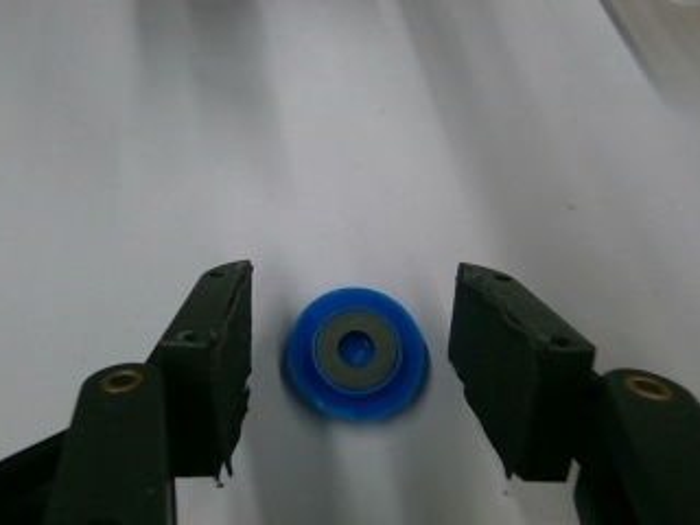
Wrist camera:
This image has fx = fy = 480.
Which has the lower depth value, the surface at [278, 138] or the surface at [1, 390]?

The nearer one is the surface at [1, 390].

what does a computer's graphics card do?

it handles drawing the images and video that show up on the screen.

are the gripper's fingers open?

yes, they're open with a gap on either side of the object.

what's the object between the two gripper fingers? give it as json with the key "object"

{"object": "blue disc"}

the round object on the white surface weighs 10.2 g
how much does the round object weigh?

10.2 g

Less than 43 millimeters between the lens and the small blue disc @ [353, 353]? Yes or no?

No

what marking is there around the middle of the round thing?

a grey ring

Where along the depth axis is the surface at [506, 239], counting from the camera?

Roughly 125 millimeters from the viewpoint.

